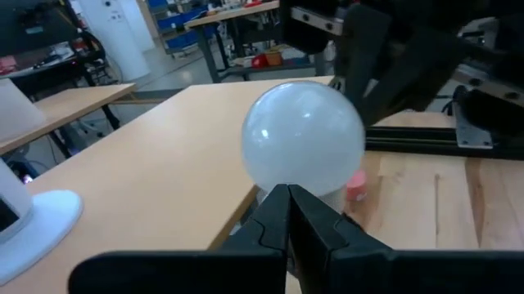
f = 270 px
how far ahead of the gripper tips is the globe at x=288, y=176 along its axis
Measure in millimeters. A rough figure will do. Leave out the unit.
16
